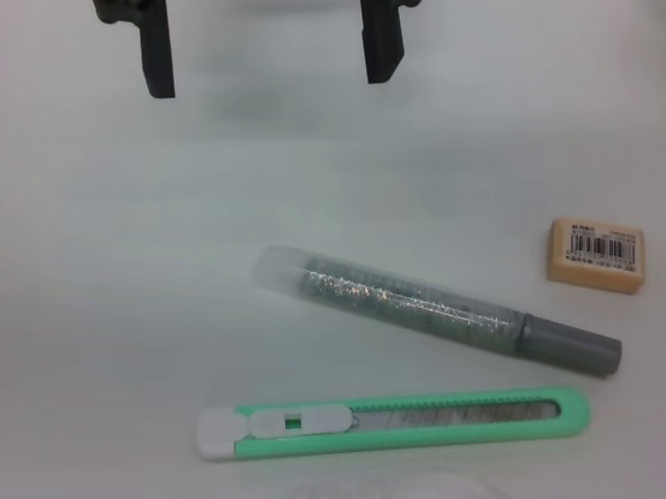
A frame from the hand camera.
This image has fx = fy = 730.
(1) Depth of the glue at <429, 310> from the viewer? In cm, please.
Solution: Depth: 25.9 centimetres.
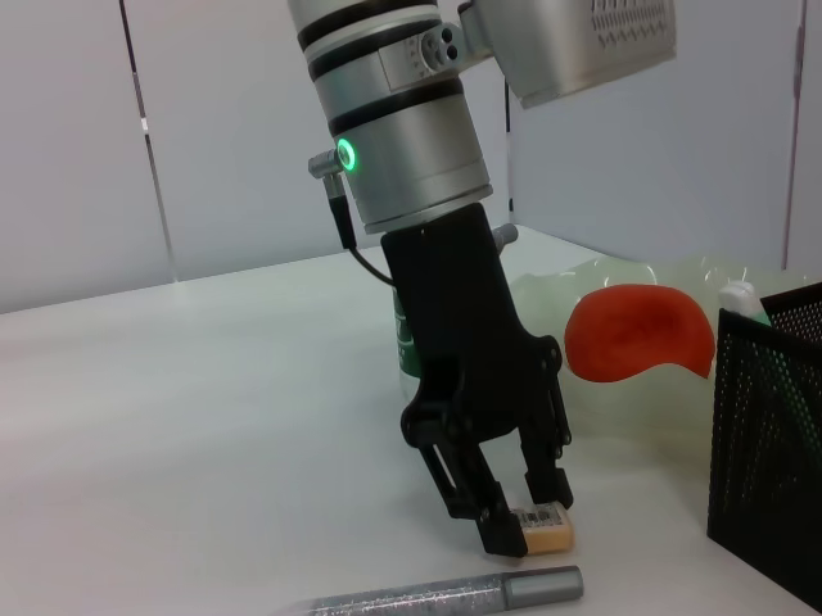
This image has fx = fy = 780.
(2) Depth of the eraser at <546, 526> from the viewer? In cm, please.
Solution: Depth: 35.5 centimetres.
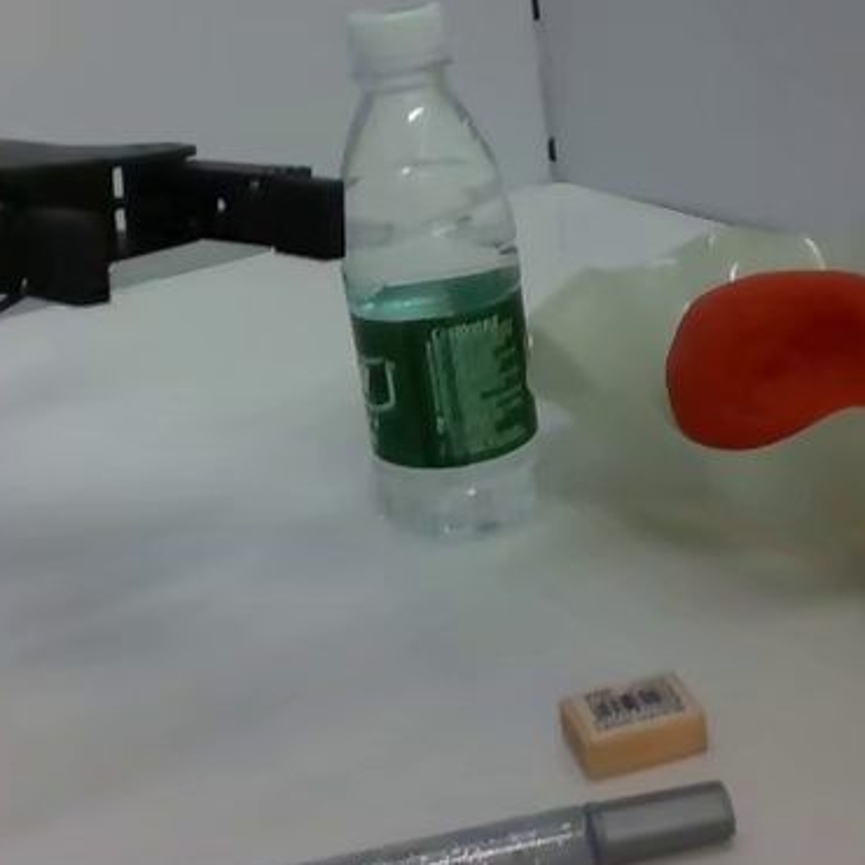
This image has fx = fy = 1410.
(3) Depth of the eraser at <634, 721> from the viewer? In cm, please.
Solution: Depth: 35.6 centimetres.
